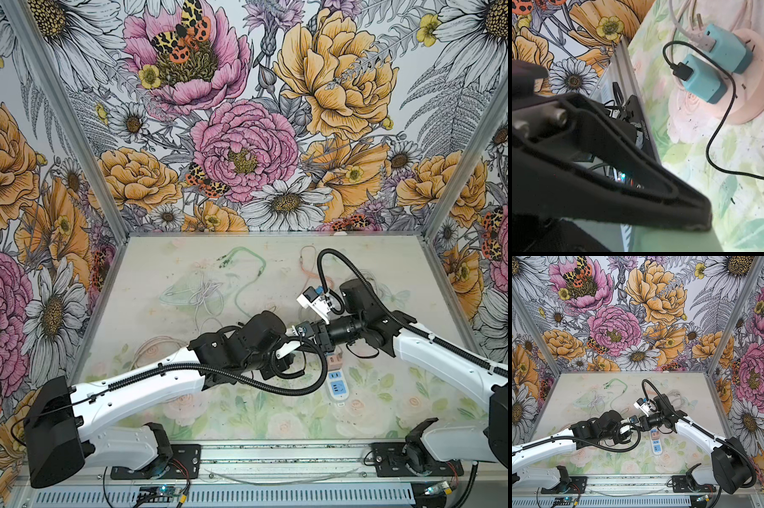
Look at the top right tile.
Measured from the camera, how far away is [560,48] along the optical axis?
0.713 metres

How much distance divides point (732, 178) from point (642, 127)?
0.219 metres

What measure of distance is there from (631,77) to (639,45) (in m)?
0.072

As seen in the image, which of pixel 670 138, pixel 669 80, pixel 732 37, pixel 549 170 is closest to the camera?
pixel 549 170

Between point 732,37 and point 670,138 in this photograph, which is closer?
point 732,37

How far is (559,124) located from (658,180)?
45 millimetres

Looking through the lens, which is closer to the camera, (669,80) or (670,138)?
(670,138)

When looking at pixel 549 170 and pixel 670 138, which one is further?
pixel 670 138

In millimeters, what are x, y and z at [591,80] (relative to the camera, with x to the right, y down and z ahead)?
(-118, -112, 781)

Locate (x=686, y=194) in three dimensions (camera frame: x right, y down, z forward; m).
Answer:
(0.018, 0.024, 0.102)

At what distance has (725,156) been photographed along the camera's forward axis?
32.0 centimetres

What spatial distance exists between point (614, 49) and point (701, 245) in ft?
2.224

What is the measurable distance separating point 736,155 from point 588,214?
0.252 meters

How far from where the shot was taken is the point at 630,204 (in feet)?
0.289

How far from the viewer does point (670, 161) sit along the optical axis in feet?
1.348

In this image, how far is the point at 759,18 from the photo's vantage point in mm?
329

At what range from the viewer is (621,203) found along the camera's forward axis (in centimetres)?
8.8

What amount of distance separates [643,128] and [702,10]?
207mm

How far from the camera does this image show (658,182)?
4.21 inches

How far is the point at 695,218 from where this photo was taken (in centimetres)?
9.2

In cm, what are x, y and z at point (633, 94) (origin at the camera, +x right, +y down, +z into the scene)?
(-0.5, -5.5, 55.4)

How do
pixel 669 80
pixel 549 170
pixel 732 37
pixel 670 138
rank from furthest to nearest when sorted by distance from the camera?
pixel 669 80 → pixel 670 138 → pixel 732 37 → pixel 549 170

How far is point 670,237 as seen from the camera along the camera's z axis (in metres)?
0.088
